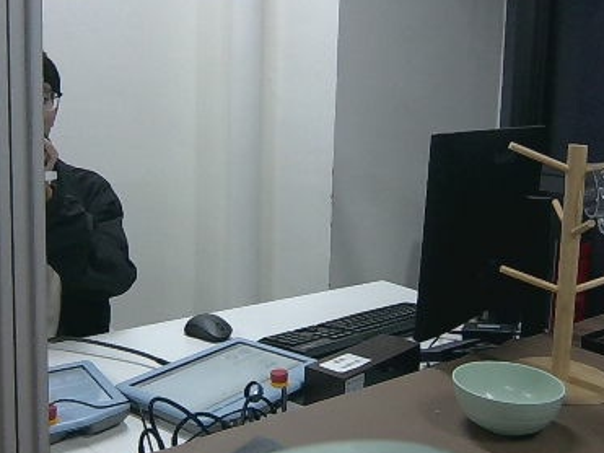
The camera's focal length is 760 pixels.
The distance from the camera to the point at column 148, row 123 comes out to 9.6 feet.
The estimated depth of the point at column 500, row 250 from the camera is 4.4 feet.
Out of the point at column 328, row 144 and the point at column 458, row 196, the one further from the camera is the point at column 328, row 144.
